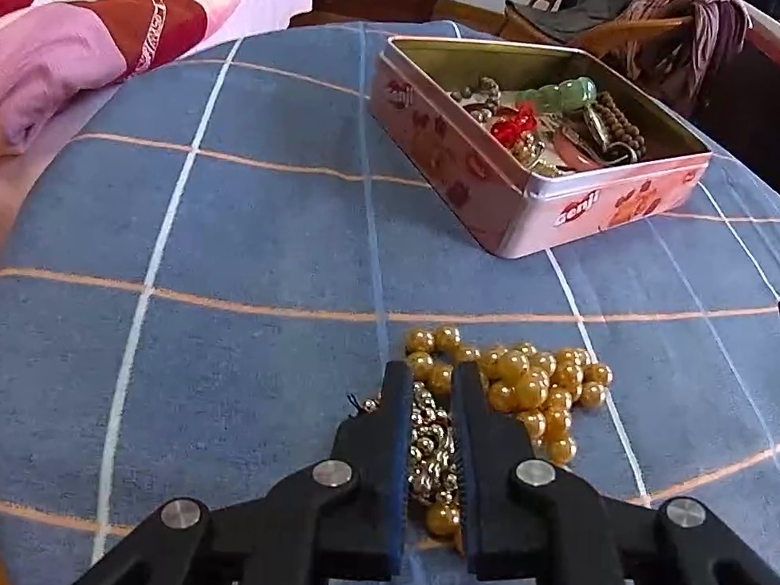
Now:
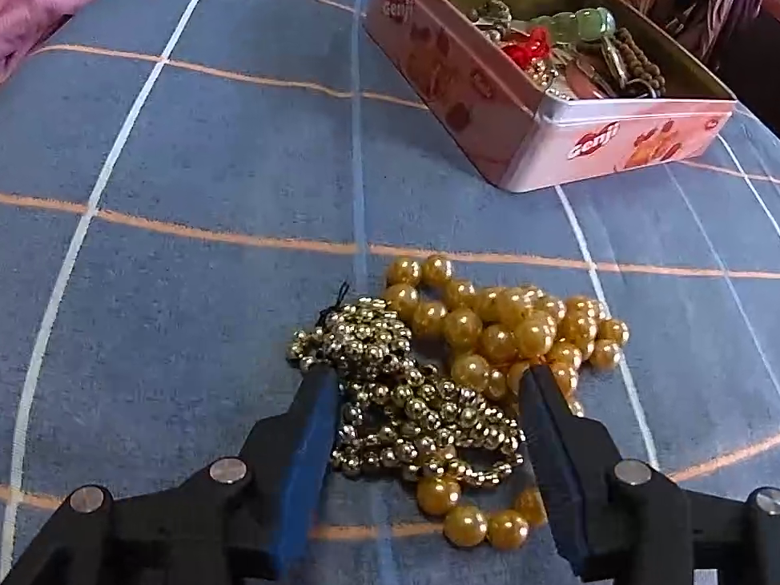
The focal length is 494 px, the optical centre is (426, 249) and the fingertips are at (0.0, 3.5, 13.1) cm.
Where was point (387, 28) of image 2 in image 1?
[390, 112]
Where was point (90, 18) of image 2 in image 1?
[122, 109]
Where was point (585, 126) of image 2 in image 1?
[568, 197]
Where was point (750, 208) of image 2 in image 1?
[730, 250]
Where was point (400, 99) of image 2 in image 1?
[406, 180]
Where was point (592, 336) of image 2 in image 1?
[579, 381]
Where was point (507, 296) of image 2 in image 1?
[507, 357]
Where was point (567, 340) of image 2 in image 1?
[558, 386]
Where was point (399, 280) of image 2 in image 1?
[416, 349]
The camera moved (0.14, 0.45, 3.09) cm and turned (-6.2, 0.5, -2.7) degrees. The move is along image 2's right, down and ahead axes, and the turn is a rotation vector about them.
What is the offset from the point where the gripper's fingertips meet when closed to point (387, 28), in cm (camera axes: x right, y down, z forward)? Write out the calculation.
In image 1: (390, 112)
Lens distortion: too large to triangulate
Depth ≈ 23.7 cm
Right of the camera ≈ -2.0 cm
Down from the camera ≈ -11.4 cm
Offset = (right, down, depth) − fingertips = (-2.0, -11.4, 23.7) − (0.0, 3.5, 13.1) = (-2.0, -14.9, 10.6) cm
If I closed now, would that point be between the fingertips? no
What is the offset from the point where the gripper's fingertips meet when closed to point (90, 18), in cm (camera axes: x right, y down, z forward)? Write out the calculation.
In image 1: (122, 109)
Lens distortion: too large to triangulate
Depth ≈ 17.9 cm
Right of the camera ≈ -16.3 cm
Down from the camera ≈ -11.2 cm
Offset = (right, down, depth) − fingertips = (-16.3, -11.2, 17.9) − (0.0, 3.5, 13.1) = (-16.3, -14.7, 4.8) cm
If I closed now, would that point be between the fingertips? no
